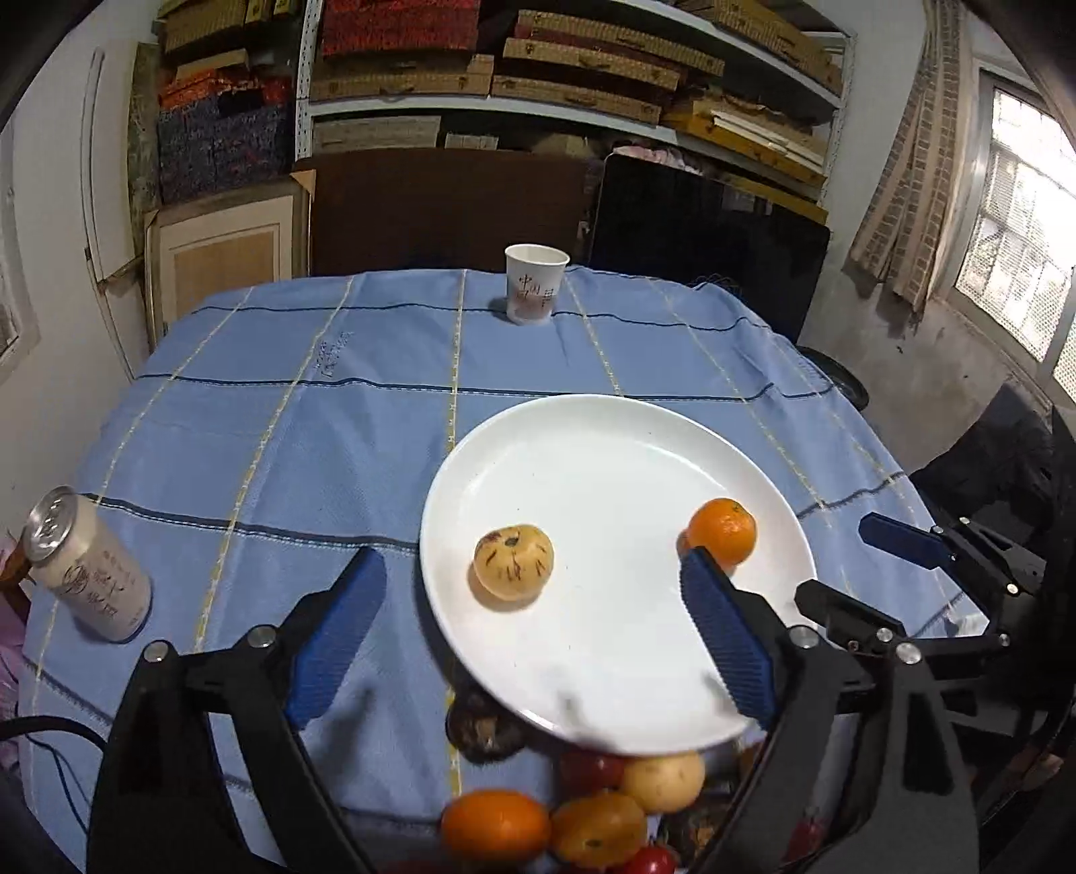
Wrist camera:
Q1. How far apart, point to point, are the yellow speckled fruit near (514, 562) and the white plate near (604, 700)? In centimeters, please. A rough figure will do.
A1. My estimate is 9 cm.

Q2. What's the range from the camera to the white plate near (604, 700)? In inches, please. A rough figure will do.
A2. 7 in or so.

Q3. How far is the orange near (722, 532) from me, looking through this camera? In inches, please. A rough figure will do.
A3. Around 9 in.

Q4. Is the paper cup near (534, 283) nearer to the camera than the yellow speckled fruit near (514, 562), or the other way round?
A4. The yellow speckled fruit.

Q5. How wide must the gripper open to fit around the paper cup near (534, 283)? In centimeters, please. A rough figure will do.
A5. Maybe 6 cm.

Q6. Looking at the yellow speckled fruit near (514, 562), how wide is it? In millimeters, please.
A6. Around 40 mm across.

